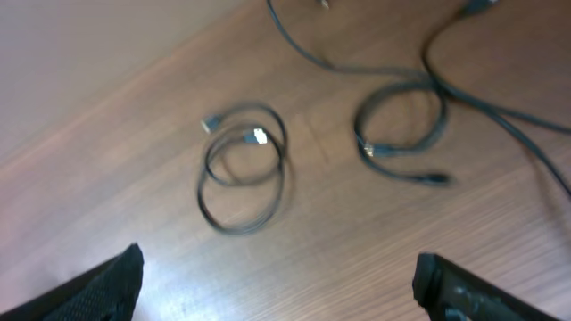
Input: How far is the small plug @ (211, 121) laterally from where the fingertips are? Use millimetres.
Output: Left: 120 mm
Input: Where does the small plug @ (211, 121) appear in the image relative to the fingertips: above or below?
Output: Above
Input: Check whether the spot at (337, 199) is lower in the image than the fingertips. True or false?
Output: False
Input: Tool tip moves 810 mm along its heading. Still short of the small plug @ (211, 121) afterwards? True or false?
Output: False
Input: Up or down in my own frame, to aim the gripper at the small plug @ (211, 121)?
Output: Down
